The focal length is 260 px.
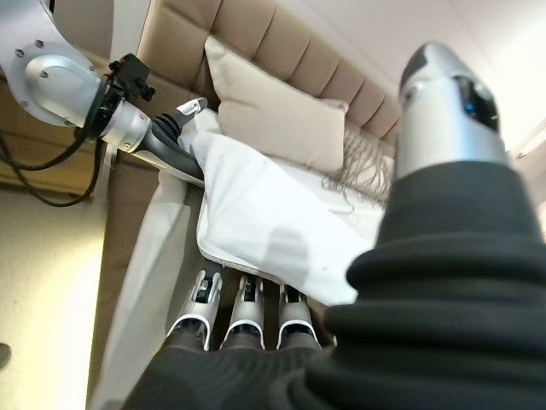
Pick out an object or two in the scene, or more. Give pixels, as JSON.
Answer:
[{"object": "padded headboard", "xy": [281, 43]}, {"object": "beige pillow", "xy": [273, 120]}]

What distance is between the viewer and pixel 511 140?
1.922 metres

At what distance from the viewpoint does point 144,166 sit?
76.7cm

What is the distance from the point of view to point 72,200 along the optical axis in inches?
31.09

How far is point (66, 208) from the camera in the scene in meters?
0.765

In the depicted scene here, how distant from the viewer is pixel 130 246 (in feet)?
1.869
